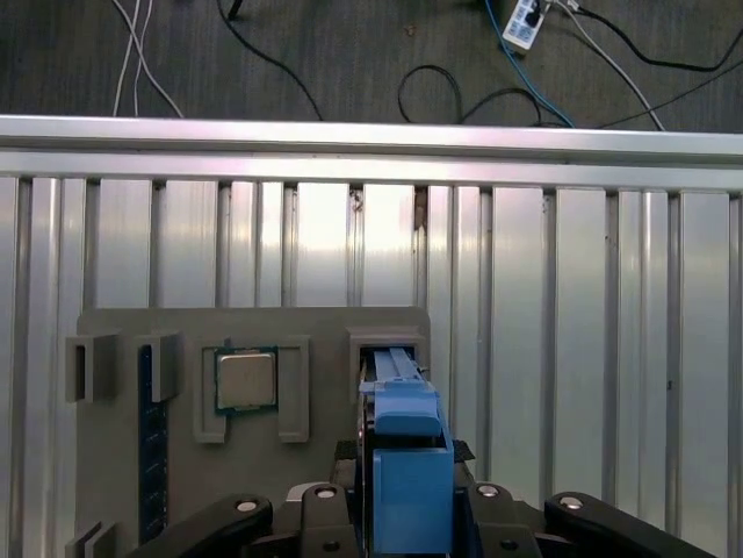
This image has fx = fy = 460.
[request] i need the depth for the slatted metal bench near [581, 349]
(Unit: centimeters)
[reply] The camera is 28.4 cm from the slatted metal bench near [581, 349].
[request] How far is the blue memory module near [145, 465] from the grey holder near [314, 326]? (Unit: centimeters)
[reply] Roughly 11.7 cm.
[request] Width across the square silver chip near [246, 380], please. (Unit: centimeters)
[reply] Probably around 3.2 cm.
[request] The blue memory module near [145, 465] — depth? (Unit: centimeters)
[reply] Around 24.5 cm.
